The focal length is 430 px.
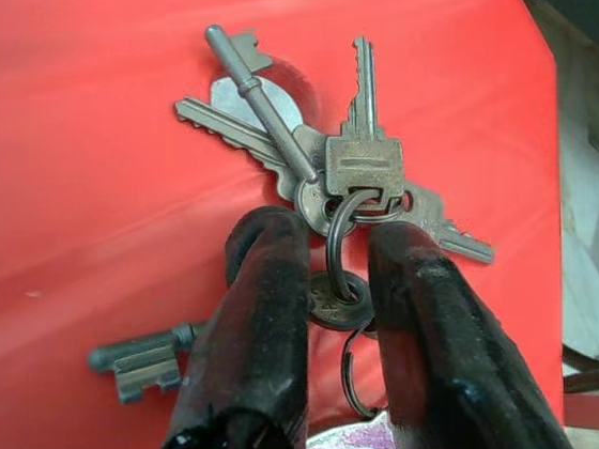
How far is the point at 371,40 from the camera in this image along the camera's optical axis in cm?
14.9

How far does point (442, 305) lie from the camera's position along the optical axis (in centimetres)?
6.5

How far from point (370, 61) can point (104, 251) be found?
0.094 m

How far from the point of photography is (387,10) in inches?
6.14

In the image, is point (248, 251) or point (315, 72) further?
point (315, 72)

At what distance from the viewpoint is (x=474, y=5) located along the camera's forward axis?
18.7cm

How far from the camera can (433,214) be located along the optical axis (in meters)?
0.137

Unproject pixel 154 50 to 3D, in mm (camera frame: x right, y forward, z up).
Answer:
(-38, 111, 46)

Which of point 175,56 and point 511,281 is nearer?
point 175,56

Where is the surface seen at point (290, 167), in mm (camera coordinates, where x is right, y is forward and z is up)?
(-3, 124, 17)

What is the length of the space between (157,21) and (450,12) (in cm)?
12.5

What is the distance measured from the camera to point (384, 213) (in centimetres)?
12.5

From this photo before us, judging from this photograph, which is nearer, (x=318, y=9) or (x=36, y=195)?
(x=36, y=195)

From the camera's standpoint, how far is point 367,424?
10.3cm

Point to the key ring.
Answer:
(341, 243)

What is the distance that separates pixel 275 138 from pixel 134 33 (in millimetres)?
46

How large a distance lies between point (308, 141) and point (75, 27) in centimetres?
6.7

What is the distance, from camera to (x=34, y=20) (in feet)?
0.325
